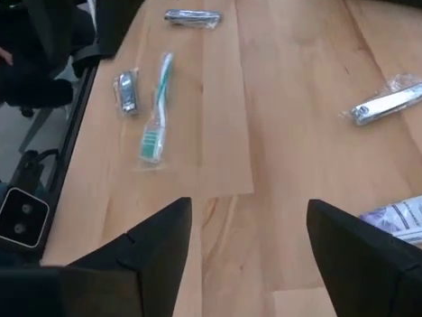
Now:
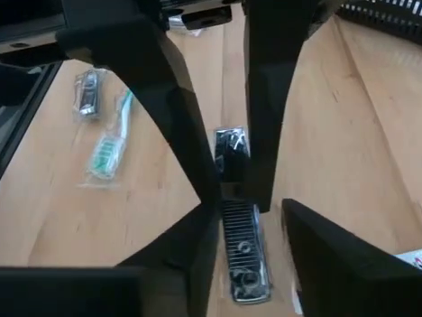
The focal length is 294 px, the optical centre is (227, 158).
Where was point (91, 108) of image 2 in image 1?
[132, 105]
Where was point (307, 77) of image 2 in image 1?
[319, 54]
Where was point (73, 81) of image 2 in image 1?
[111, 83]
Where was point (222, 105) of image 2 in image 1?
[244, 88]
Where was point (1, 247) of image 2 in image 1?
[79, 225]
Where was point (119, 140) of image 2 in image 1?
[160, 129]
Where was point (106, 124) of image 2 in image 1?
[146, 117]
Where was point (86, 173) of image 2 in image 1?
[136, 160]
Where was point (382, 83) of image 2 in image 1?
[390, 51]
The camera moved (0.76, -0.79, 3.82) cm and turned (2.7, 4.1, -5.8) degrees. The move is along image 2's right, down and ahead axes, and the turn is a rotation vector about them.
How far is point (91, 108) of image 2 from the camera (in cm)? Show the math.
In image 1: (132, 105)
Lens distortion: small
Without the rotation = (132, 105) rotated by (-2.7, -4.1, 5.8) degrees = (114, 107)
Disparity in x = 114 − 91 = 23 px
Pixels from centre = 114 − 227 = -113 px
Depth = (focal length × move right − pixels from centre × move ahead) / disparity = (294 × 0.76 − (-113) × 3.82) / 23 = (223.44 − (-431.66)) / 23 = 655.1 / 23 = 28.5 cm
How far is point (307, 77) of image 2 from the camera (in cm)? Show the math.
In image 1: (319, 54)
Lens distortion: small
Without the rotation = (319, 54) rotated by (-2.7, -4.1, 5.8) degrees = (304, 80)
Disparity in x = 304 − 307 = -3 px, too small to triangulate
Estimated depth ≈ 29.3 cm
